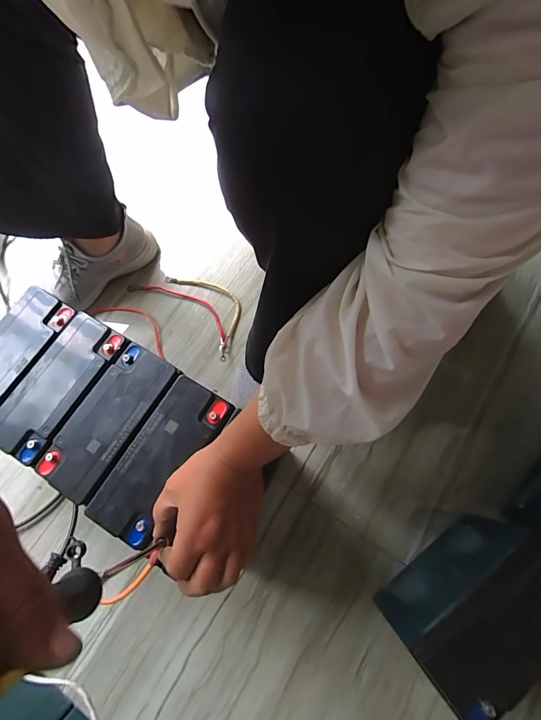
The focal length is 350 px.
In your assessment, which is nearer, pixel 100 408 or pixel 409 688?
pixel 100 408

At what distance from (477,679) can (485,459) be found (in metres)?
0.322

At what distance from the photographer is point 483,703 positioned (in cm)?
32.1

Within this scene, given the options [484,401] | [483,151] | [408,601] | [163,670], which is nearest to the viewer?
[483,151]

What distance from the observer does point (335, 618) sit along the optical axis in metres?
0.500

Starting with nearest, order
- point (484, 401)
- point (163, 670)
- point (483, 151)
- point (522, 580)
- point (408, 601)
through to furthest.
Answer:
point (483, 151) < point (522, 580) < point (408, 601) < point (163, 670) < point (484, 401)

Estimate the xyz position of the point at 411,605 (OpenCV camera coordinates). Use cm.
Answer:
(16.8, 29.3, 42.2)

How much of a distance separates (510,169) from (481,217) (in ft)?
0.070

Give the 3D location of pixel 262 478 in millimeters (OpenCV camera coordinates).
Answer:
(-8, 126, 376)

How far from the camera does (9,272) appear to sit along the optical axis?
68.7cm

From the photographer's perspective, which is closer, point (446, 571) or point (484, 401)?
point (446, 571)

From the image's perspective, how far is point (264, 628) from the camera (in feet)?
1.623

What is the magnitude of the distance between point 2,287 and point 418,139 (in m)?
0.774

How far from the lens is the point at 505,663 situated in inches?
12.86

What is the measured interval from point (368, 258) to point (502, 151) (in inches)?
3.03

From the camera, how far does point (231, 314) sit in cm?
64.2

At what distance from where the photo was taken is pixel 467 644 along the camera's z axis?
13.55 inches

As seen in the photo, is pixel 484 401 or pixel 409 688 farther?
pixel 484 401

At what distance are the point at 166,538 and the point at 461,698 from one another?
1.036 ft

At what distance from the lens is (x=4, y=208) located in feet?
1.473

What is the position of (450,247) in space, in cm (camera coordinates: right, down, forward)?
(9.0, -5.7, 17.8)

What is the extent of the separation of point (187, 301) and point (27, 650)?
1.892 feet

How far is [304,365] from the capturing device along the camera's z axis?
9.86 inches
